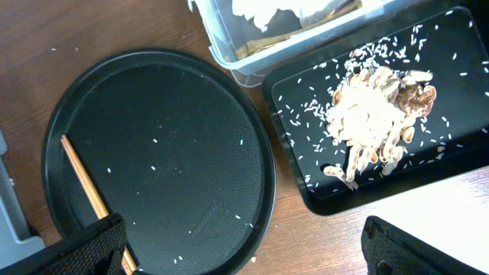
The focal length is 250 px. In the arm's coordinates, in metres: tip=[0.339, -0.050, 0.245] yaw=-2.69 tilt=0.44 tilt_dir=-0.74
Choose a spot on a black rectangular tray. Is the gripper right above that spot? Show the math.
Black rectangular tray: at (451, 22)
Going straight down, the gripper lands at: (273, 159)
Offset right in the image ≈ 0.208 m
Offset up in the image ≈ 0.170 m
Image right, in the arm's axes = (cos(yaw), sin(yaw)) = (cos(-2.69), sin(-2.69)) = (-0.900, -0.436)
Image up, in the arm's axes = (-sin(yaw), cos(yaw)) = (0.436, -0.900)
Move = offset right × image right + offset up × image up = 0.208 × (-0.900, -0.436) + 0.170 × (0.436, -0.900) = (-0.113, -0.244) m
Target = tip + move = (0.339, -0.050) + (-0.113, -0.244) = (0.226, -0.294) m
Length of the move = √((-0.113)² + (-0.244)²) = 0.269 m
Lined up (within 0.02 m)? 0.269 ≥ 0.02, so no
